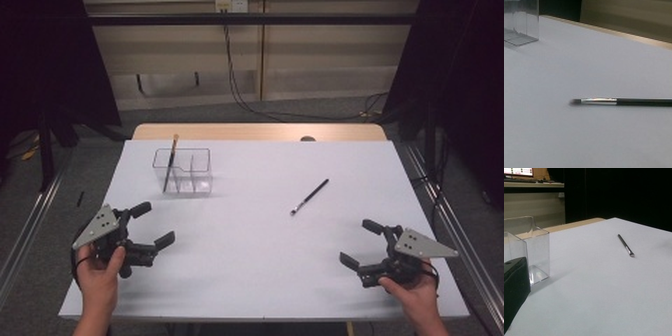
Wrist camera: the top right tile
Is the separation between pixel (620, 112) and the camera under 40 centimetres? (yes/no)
Yes.

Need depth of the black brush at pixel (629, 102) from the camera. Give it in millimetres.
275

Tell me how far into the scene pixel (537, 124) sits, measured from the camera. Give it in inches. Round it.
9

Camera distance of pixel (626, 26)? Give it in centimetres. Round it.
170

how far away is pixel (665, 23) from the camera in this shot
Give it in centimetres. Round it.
155

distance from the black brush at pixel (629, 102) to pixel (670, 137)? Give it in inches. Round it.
2

